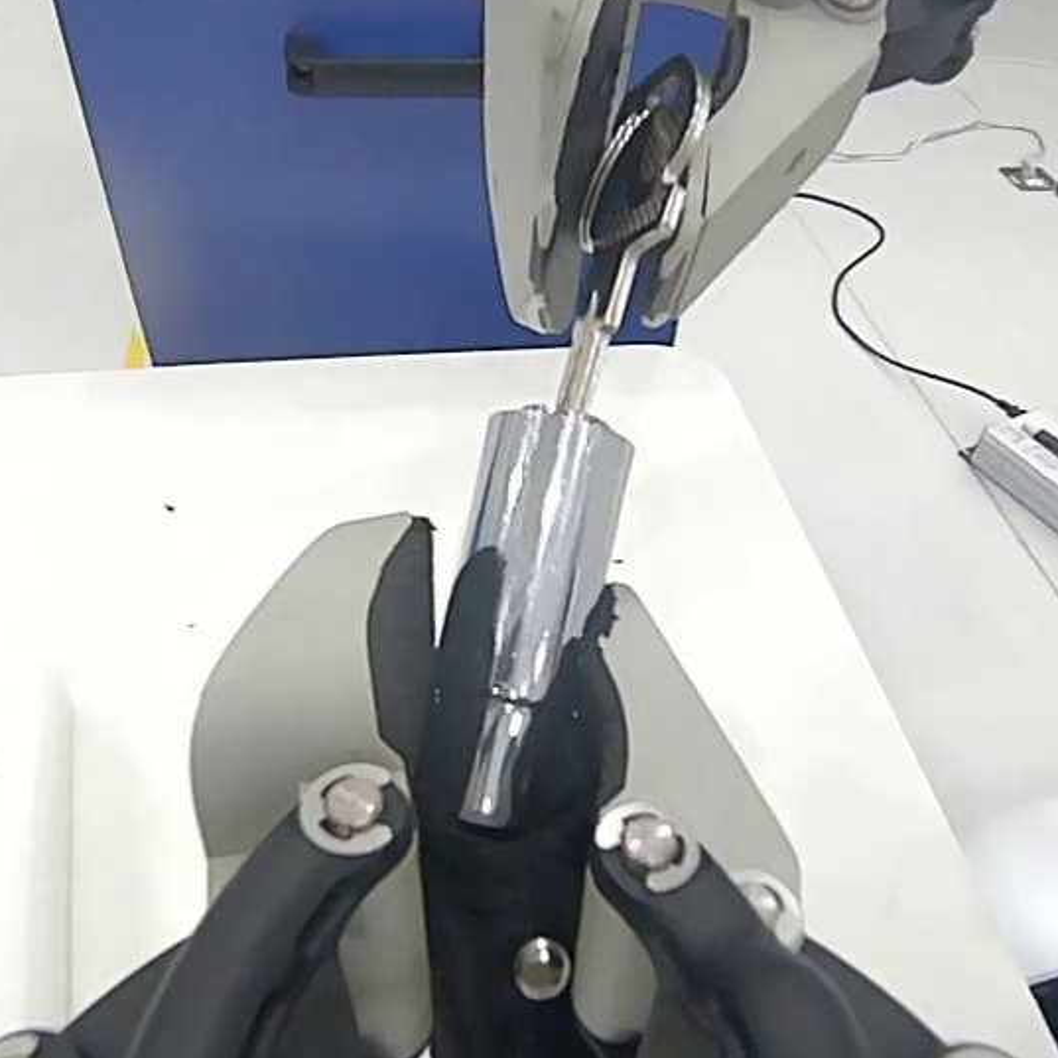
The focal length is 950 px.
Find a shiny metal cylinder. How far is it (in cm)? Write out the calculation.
Location: (550, 483)
Opposite edges: (484, 823), (566, 410)
Apparent size = sqrt((566 - 484)^2 + (823 - 410)^2) = 421 px
True size ≈ 5.3 cm
Distance from the camera = focal length * true size / apparent size = 950 * 5.3 / 421 = 12.0 cm
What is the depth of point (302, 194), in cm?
62.3
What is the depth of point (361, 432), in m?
0.588
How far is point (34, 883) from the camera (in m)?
0.346
